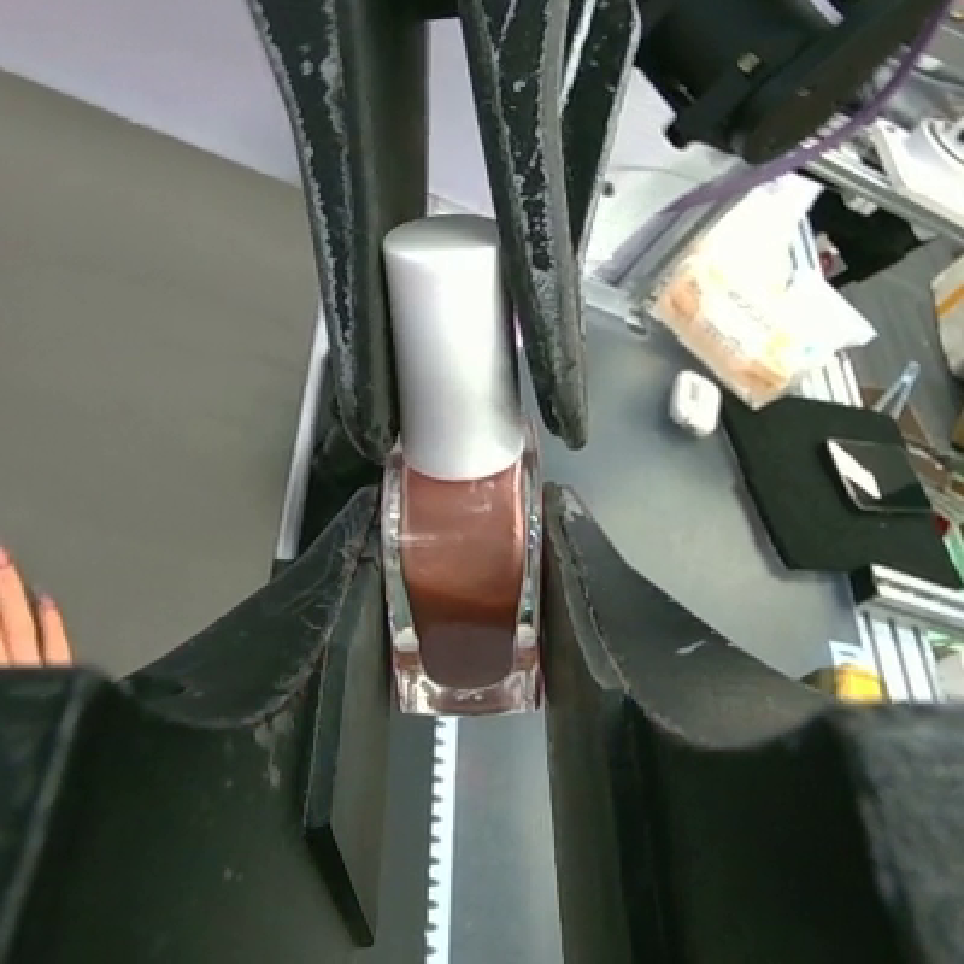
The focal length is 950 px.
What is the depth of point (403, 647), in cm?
12.1
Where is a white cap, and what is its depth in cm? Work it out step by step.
Pixel: (456, 372)
Edges: (442, 218), (466, 477)
Size in pixels = √((466 - 442)² + (477 - 218)²) = 260 px
Real size ≈ 3.2 cm
Depth = focal length × real size / size in pixels = 950 × 3.2 / 260 = 11.7 cm
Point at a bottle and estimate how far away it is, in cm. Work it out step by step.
Pixel: (461, 471)
Edges: (461, 218), (461, 712)
Size in pixels = 712 - 218 = 494 px
Real size ≈ 6.5 cm
Depth = focal length × real size / size in pixels = 950 × 6.5 / 494 = 12.5 cm
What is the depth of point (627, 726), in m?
0.061
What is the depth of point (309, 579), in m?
0.104
